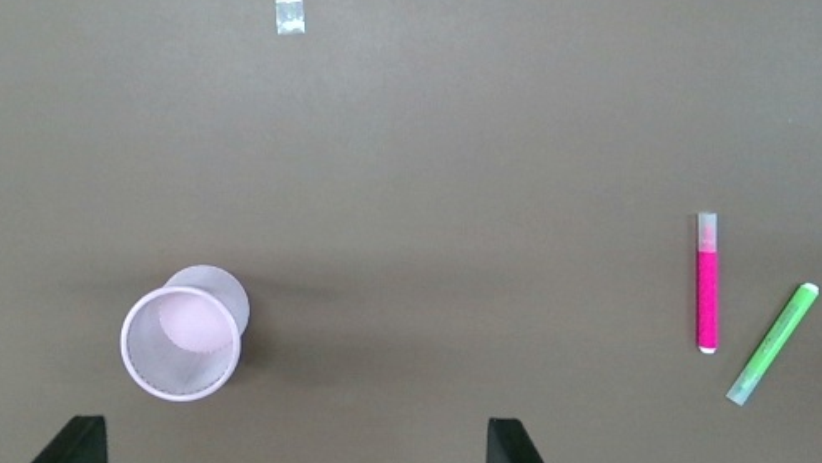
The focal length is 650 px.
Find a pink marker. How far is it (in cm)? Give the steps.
Location: (706, 219)
Opposite edges: (708, 212), (708, 352)
Size in the image = 352 − 212 = 140 px
Physical size ≈ 13.0 cm
Distance from the camera = focal length × physical size ÷ size in the image = 650 × 13.0 ÷ 140 = 60.4 cm
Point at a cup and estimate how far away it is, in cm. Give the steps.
Location: (180, 335)
Opposite edges: (132, 377), (246, 295)
Size in the image = √((246 − 132)² + (377 − 295)²) = 140 px
Physical size ≈ 11.6 cm
Distance from the camera = focal length × physical size ÷ size in the image = 650 × 11.6 ÷ 140 = 53.9 cm
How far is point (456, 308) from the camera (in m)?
0.594
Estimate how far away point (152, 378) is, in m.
0.514
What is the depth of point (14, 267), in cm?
58.1
